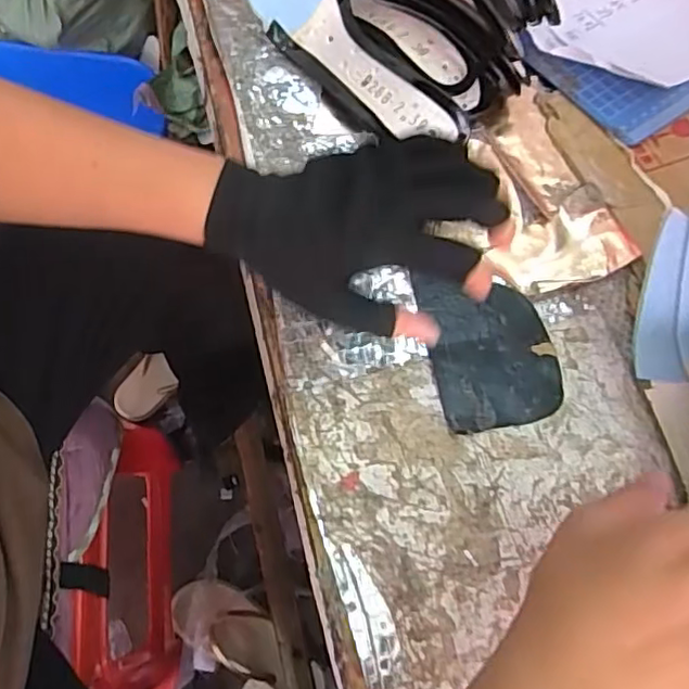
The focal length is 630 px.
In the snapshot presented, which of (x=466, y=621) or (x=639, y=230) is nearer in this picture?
(x=466, y=621)

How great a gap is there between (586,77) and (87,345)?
0.474 metres

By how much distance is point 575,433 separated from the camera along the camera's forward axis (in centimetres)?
43.2

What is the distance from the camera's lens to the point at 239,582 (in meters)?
1.042

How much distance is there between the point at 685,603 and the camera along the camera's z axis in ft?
1.036

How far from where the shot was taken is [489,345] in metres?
0.437

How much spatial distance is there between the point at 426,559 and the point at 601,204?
269 mm

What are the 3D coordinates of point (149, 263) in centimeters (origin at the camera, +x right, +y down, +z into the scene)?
(-19.0, -7.9, 57.1)

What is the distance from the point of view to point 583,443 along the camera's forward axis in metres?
0.431

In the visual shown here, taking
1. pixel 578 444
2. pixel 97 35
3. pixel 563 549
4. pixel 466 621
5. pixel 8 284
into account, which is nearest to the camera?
pixel 563 549

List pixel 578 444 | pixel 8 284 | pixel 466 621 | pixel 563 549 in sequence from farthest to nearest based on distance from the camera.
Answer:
pixel 8 284 > pixel 578 444 > pixel 466 621 > pixel 563 549

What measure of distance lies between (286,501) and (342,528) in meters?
0.710

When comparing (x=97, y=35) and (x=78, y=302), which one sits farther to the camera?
(x=97, y=35)

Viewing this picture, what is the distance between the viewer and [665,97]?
1.642 feet

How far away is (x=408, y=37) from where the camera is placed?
464 mm

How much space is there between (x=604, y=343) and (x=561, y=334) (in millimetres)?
27

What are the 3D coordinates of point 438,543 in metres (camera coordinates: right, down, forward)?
(0.048, 0.111, 0.397)

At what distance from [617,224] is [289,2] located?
0.923ft

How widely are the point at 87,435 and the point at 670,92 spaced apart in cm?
57.4

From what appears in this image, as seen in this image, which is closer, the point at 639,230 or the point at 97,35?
the point at 639,230

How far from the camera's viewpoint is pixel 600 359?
45.0 centimetres

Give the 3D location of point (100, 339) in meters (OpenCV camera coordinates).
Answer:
(-0.236, -0.006, 0.569)

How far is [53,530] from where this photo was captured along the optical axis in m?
0.548
